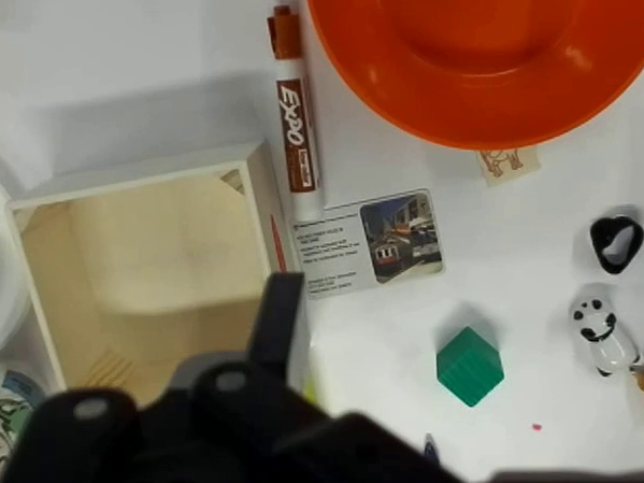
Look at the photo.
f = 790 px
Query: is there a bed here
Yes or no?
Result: No
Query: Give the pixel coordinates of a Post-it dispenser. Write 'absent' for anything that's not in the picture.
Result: absent
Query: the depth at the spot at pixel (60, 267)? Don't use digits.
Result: Forty-six centimetres
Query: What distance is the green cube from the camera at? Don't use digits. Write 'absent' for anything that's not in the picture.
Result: Forty-seven centimetres
